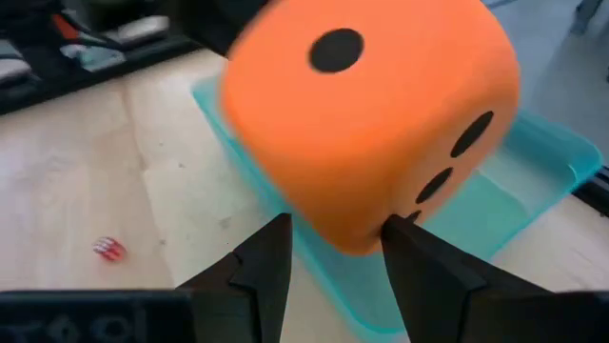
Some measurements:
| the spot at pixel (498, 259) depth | 22.0 cm |
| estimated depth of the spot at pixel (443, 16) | 8.4 cm |
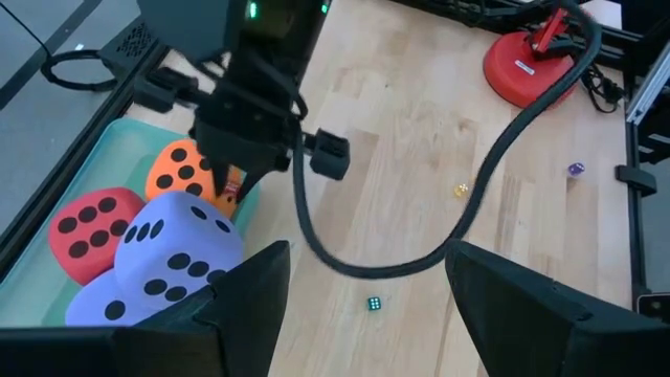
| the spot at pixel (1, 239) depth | 37.6 cm |
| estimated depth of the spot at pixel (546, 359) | 6.3 cm |
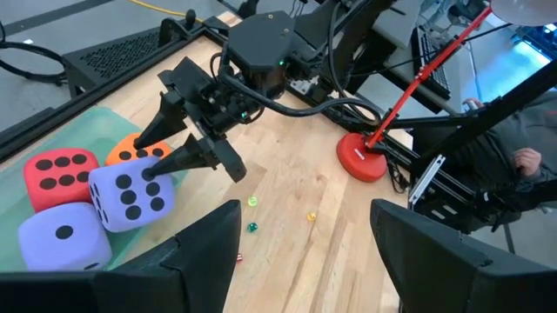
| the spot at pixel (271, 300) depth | 47.0 cm |
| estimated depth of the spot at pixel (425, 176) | 77.4 cm |
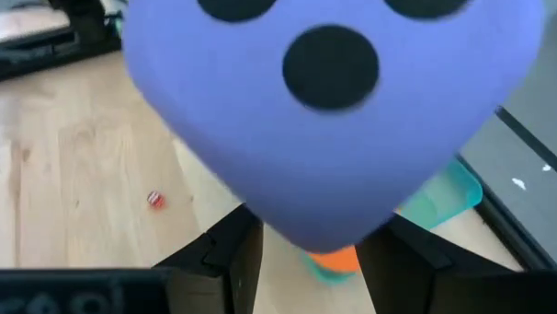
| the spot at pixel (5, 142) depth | 42.5 cm |
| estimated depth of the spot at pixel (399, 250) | 7.1 cm |
